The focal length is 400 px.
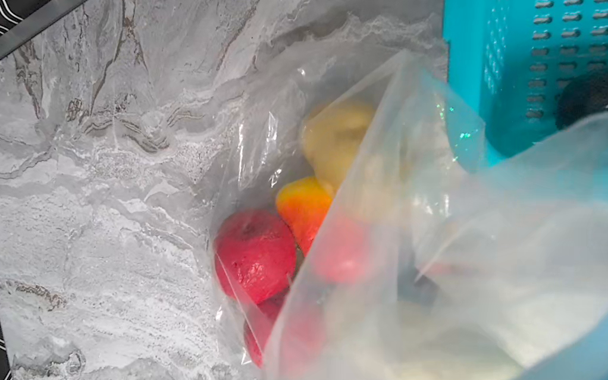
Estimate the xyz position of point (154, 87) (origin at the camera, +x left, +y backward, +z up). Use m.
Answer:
(0.133, -0.352, 0.084)

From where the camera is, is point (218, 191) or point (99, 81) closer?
point (218, 191)

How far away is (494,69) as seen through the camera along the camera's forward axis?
0.222 metres

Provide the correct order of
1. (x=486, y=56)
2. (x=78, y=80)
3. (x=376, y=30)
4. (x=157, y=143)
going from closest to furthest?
(x=486, y=56), (x=376, y=30), (x=157, y=143), (x=78, y=80)

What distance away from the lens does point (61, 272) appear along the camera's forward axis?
381mm

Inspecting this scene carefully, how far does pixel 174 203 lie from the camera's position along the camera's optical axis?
34.4 centimetres

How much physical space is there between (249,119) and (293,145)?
4.3 centimetres

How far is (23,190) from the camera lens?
0.399 metres

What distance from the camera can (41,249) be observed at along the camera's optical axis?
390 millimetres

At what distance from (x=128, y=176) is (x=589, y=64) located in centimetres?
35.4

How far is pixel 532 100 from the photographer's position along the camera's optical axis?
26.7cm

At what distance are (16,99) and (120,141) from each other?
14.2 centimetres

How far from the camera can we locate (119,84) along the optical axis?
0.364 m

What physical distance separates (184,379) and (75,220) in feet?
0.588

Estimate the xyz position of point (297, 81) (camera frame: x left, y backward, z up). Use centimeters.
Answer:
(0.7, -31.4, 7.7)

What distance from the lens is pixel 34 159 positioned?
39.4cm
